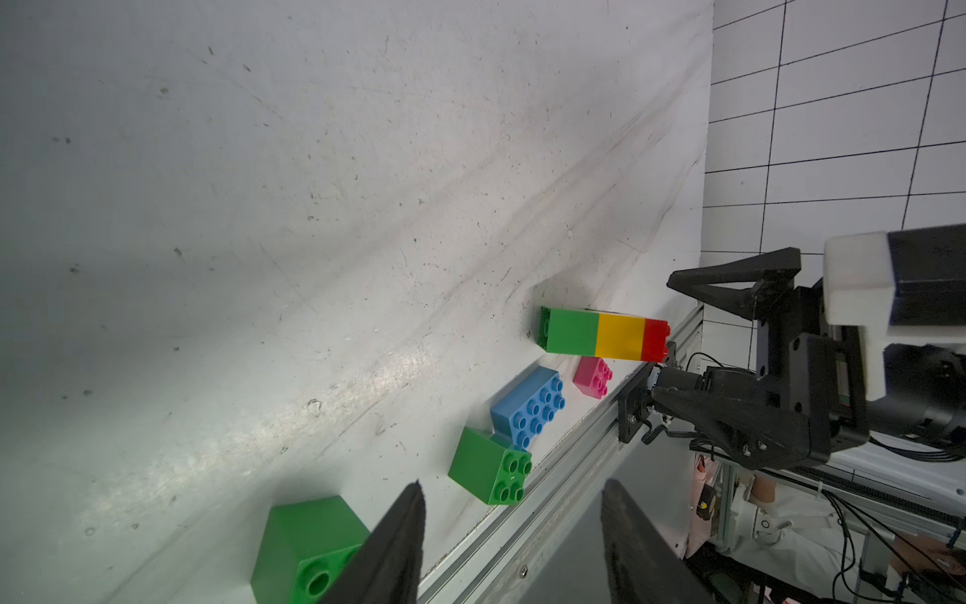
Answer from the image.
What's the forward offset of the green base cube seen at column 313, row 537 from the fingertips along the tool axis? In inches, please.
approx. 0.9 inches
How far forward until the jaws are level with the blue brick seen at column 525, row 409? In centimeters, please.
approx. 13.0 centimeters
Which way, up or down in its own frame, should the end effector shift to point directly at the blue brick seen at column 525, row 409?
down
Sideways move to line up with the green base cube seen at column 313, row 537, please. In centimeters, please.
left: 7.7 centimeters
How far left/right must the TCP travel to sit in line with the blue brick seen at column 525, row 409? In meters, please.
right: 0.019 meters
